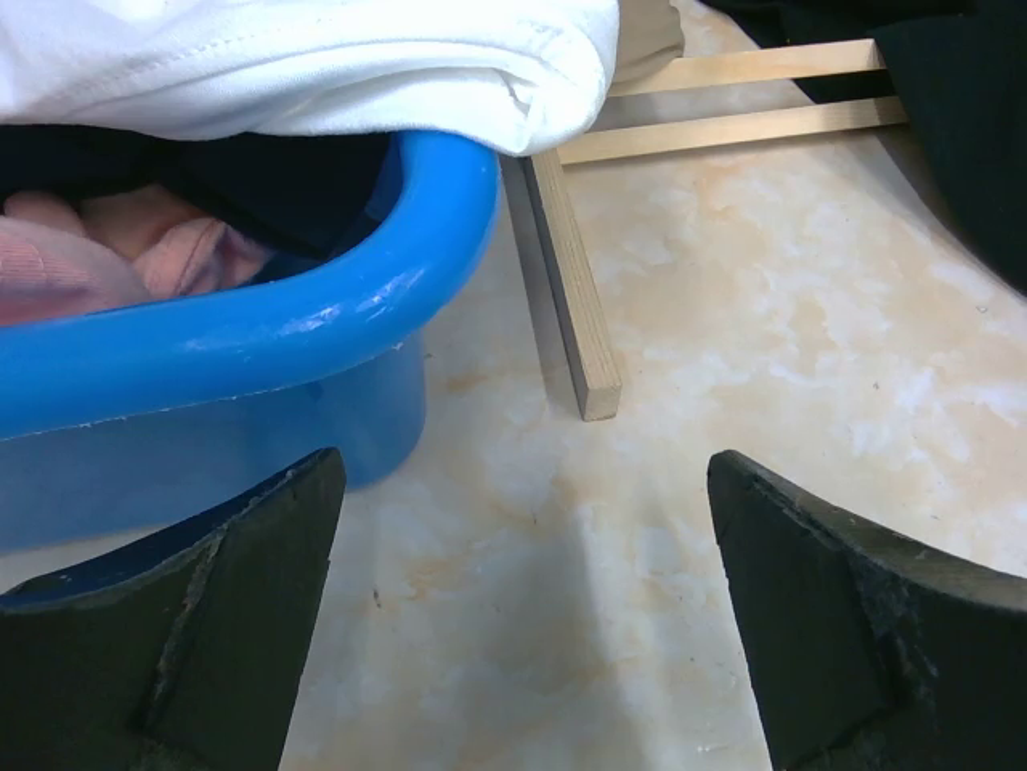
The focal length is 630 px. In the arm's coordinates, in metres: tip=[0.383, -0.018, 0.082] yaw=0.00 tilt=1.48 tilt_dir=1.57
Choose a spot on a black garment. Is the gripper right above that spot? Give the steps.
Black garment: at (294, 193)
Spot straight below the gripper: (536, 561)
Error right in the image ≈ -0.064 m
Error up in the image ≈ 0.074 m
Image right, in the arm's axes = (cos(yaw), sin(yaw)) = (cos(0.00), sin(0.00)) = (1.000, 0.000)
Image up, in the arm's axes = (-sin(yaw), cos(yaw)) = (0.000, 1.000)
Move = error right · image right + error up · image up = -0.064 · (1.000, 0.000) + 0.074 · (0.000, 1.000) = (-0.064, 0.074) m
New position = tip + move = (0.383, -0.018) + (-0.064, 0.074) = (0.319, 0.056) m
Distance to move = √((-0.064)² + 0.074²) = 0.098 m
Lined up (within 0.02 m)? 0.098 ≥ 0.02, so no
